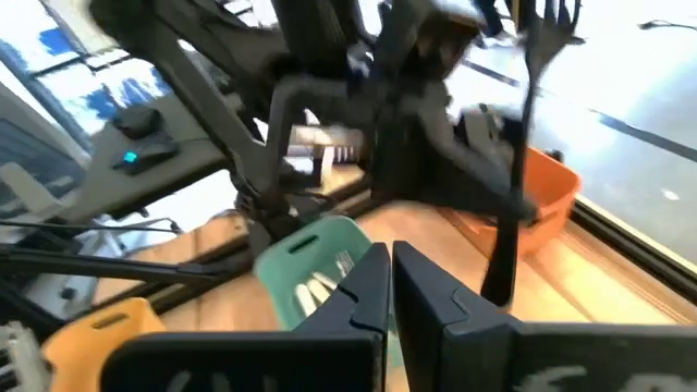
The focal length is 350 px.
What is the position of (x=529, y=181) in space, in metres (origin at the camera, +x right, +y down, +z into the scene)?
(0.253, -0.021, 0.512)

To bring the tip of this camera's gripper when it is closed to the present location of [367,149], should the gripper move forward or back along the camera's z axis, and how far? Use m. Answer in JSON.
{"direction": "forward", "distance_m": 0.081}

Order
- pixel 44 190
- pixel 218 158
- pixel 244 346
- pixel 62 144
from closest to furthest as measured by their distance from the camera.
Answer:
pixel 244 346, pixel 218 158, pixel 44 190, pixel 62 144

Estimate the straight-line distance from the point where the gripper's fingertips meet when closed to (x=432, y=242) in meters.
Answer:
0.424

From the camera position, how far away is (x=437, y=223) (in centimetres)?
54.0

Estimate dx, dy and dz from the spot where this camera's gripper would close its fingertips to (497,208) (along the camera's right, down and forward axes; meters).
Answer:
(0.054, -0.013, 0.052)

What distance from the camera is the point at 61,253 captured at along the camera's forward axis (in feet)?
1.483

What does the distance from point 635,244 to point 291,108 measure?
1.479ft

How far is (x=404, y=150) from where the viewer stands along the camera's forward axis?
18.6 cm

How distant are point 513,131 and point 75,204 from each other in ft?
2.910

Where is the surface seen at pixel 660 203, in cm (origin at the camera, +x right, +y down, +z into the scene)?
(125.8, 3.0, 144.3)

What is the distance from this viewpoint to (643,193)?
1.496 metres

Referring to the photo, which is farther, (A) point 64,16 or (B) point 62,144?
(A) point 64,16

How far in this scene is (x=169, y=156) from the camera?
31.61 inches

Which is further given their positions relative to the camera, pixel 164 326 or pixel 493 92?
pixel 493 92

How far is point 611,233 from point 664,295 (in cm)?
8.4

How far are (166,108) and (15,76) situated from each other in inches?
103.68

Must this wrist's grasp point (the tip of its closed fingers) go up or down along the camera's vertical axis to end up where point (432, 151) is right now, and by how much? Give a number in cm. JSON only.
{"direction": "up", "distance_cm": 4.1}

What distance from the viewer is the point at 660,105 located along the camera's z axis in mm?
1867

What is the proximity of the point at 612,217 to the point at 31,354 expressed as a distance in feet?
2.566

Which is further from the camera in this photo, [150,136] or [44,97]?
[44,97]

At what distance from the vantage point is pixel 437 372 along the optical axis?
2.44 inches

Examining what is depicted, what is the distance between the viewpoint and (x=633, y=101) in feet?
6.397

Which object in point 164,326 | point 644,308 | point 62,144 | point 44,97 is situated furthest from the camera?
point 44,97

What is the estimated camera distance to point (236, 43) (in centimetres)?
31.1

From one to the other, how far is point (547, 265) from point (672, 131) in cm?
186.5

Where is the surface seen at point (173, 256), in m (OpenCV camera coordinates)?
(-0.334, 0.112, 0.647)
